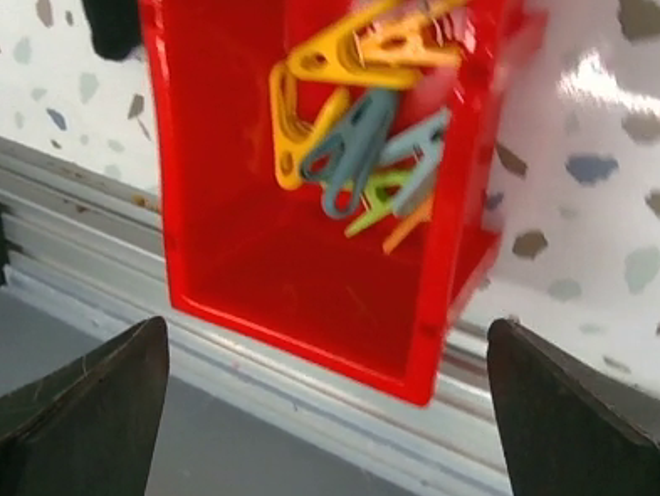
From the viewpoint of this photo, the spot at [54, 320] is 47 centimeters away.
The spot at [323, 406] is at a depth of 38 centimeters.
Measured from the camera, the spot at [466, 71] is 18 centimeters away.
